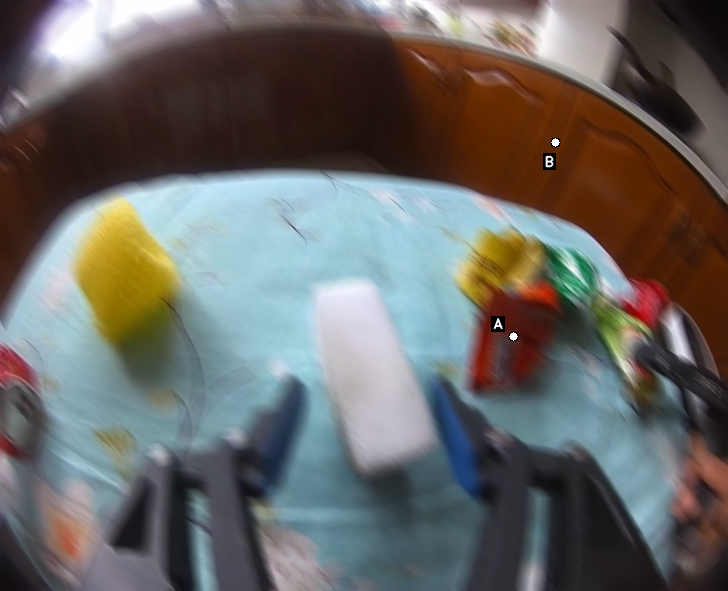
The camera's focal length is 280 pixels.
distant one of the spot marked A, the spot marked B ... the spot marked B
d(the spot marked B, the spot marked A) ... 78.2 cm
